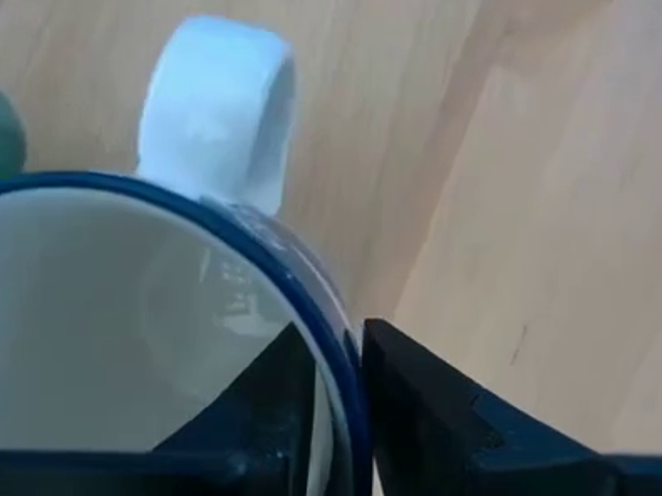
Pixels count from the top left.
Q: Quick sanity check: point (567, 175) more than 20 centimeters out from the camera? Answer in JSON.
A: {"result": true}
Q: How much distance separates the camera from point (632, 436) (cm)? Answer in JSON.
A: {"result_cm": 33.0}
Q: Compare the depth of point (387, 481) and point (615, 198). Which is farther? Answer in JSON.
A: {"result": "point (615, 198)"}
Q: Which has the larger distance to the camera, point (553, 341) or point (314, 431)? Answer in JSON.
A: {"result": "point (553, 341)"}
